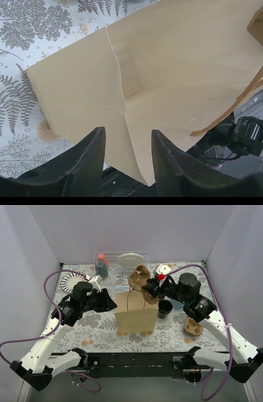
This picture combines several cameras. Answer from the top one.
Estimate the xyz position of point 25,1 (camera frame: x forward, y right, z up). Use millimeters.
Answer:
(357, -167, 153)

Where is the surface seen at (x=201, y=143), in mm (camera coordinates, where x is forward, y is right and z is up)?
(588, 184, -118)

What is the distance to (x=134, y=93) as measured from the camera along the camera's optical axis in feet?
1.487

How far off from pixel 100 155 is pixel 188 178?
0.225ft

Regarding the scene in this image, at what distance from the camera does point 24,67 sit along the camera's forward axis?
0.356m

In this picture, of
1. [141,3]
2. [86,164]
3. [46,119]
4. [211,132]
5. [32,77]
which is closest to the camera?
[86,164]

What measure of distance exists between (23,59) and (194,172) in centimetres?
35.1

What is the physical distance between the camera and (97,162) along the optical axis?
4.46 inches

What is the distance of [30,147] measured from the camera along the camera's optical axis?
1.190ft

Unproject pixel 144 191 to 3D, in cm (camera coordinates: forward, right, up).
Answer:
(49.5, 3.0, -20.8)

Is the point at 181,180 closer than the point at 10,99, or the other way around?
the point at 181,180

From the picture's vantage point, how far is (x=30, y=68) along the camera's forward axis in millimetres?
338

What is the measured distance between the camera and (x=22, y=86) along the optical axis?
1.166 feet

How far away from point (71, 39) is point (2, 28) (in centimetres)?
10.7

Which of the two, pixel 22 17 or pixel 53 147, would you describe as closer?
pixel 22 17

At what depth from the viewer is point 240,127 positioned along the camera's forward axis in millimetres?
522

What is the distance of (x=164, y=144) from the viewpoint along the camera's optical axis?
0.355 feet

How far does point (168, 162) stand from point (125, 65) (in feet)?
1.186

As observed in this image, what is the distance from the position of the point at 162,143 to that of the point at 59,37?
33.5 cm

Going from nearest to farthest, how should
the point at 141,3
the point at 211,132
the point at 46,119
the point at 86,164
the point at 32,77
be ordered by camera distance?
the point at 86,164
the point at 32,77
the point at 46,119
the point at 141,3
the point at 211,132

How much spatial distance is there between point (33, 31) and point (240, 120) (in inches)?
18.76

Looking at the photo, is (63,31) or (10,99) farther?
(63,31)

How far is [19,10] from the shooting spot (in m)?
0.353
